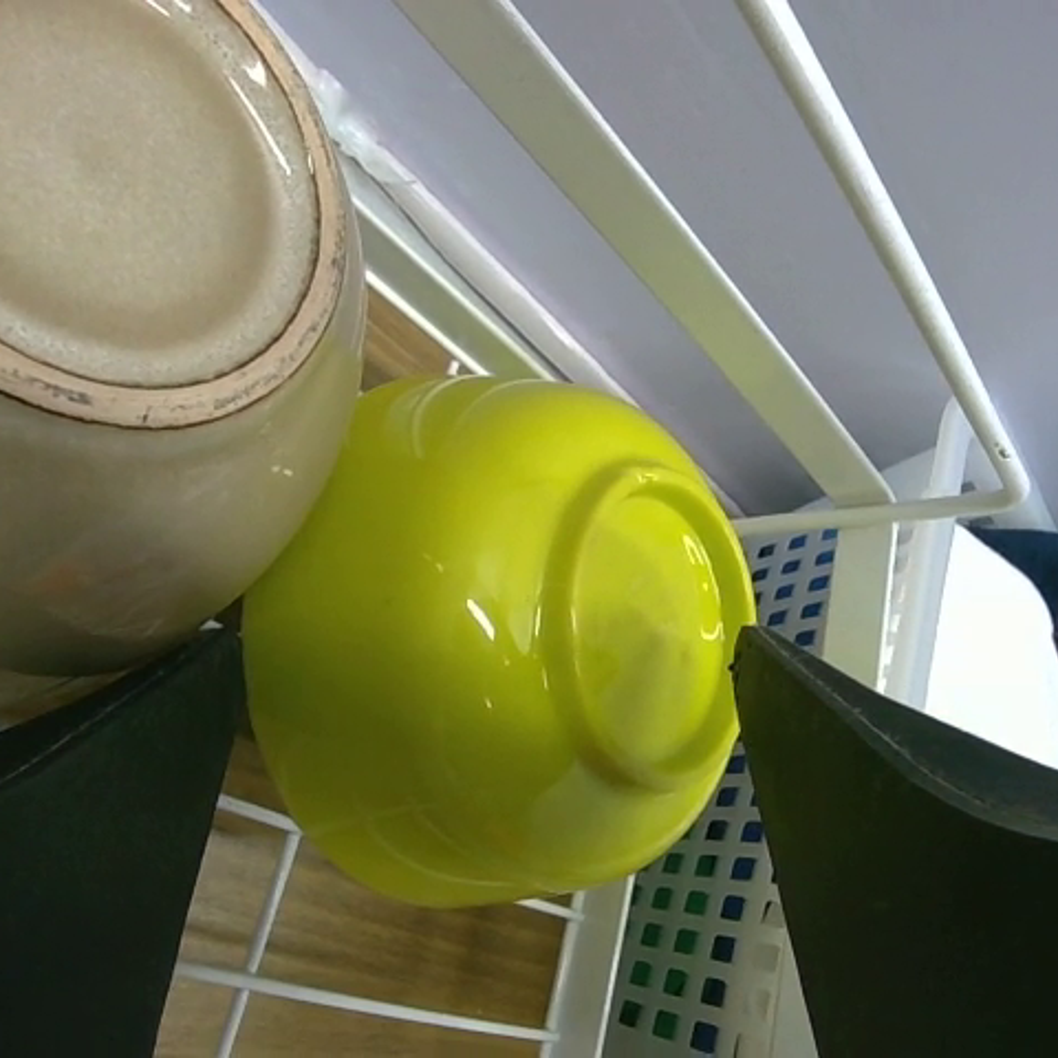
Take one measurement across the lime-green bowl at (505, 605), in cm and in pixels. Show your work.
Physical size ≈ 9.2 cm
Edge pixels: (499, 382), (499, 900)
Apparent size = 900 - 382 = 518 px
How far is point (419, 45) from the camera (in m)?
0.219
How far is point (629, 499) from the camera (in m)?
0.157
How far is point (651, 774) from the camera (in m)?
0.149
